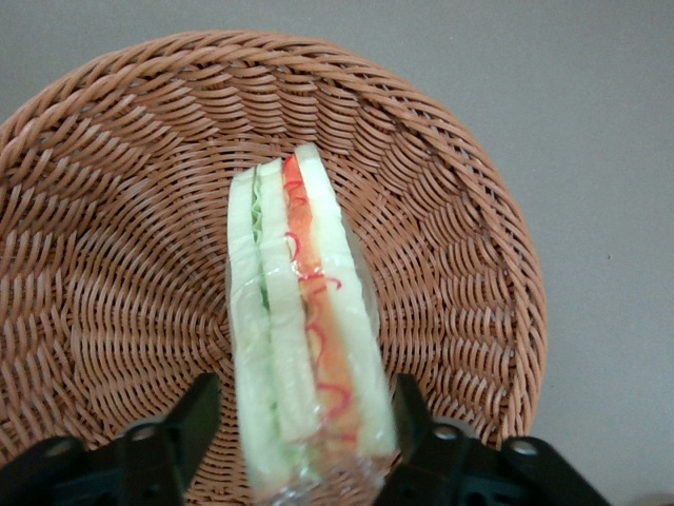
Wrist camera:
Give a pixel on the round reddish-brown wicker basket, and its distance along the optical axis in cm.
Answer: <105, 232>, 22.5 centimeters
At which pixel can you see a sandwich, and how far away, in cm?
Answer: <300, 328>, 13.5 centimeters
